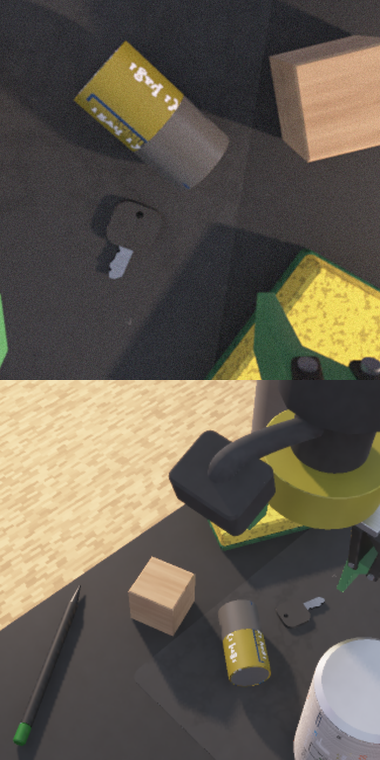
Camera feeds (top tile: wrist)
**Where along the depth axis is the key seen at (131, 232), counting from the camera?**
0.241 metres

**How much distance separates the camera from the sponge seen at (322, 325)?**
0.244 metres

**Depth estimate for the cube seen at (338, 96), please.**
0.190 metres

